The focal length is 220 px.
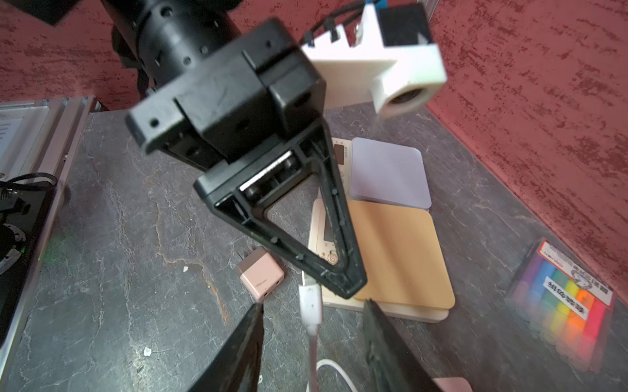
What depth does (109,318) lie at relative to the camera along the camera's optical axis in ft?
0.769

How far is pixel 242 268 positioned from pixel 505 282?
0.359 metres

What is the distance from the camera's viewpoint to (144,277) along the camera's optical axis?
10.29 inches

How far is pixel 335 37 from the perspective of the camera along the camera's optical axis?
0.121 metres

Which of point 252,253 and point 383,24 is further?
point 252,253

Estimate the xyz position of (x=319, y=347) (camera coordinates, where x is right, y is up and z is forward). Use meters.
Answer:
(0.010, -0.159, 0.241)

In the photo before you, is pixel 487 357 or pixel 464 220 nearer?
pixel 487 357

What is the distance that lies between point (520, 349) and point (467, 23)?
1.788ft

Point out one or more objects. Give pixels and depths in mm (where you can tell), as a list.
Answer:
- lilac scale (387,173): 357 mm
- table (118,237): 284 mm
- white cable plug (310,302)

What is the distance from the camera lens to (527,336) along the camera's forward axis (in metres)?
0.271

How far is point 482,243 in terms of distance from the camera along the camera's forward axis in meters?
0.342

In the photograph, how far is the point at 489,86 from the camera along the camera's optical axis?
441 mm

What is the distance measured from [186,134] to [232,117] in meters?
0.019

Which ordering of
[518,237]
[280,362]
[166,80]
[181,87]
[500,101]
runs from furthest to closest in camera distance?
[500,101]
[518,237]
[280,362]
[166,80]
[181,87]

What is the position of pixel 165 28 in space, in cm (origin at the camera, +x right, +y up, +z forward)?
(-6.5, 6.8, 9.8)

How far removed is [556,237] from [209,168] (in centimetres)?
56.4

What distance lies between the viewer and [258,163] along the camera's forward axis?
0.317 ft

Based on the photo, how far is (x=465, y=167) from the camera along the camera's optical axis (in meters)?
0.440
